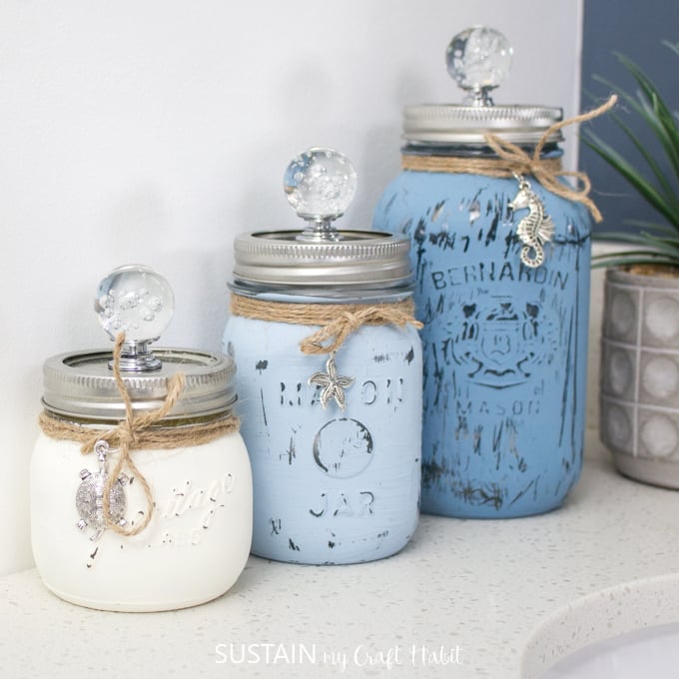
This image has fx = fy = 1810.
**Question:** Taking depth into account, what's the distance between the silver turtle charm near (x=97, y=496) and the spot at pixel (x=371, y=384)? Roughly is fine.
**Answer:** 5 inches

**Question:** Estimate how far from the lens the silver metal jar lid near (x=139, y=364) is. Roughly is fine.
**Answer:** 27 inches

**Question:** Find the depth of the silver turtle charm near (x=97, y=496). Roughly is fine.
**Answer:** 26 inches

**Question:** How far from the camera would you say the tall blue mason jar near (x=493, y=305) is? Roughly is fine.
**Answer:** 31 inches

**Question:** Estimate the true distance between the tall blue mason jar near (x=493, y=305) and the silver metal jar lid near (x=139, y=364). Roughly is fine.
**Answer:** 7 inches

